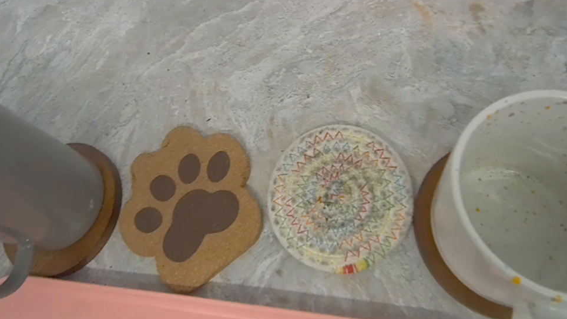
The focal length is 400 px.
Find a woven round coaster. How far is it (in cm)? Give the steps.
Location: (341, 198)
Opposite edges: (294, 142), (384, 255)
Size in pixels = sqrt((384 - 294)^2 + (255 - 142)^2) = 144 px
Physical size: about 10.2 cm
Distance from the camera = focal length * physical size / size in pixels = 400 * 10.2 / 144 = 28.3 cm
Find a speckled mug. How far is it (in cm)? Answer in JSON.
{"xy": [561, 203], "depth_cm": 24.4}
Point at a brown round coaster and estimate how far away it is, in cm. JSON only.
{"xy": [443, 279], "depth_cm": 25.5}
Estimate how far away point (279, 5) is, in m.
0.39
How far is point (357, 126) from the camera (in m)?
0.32
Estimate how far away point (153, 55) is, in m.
0.40
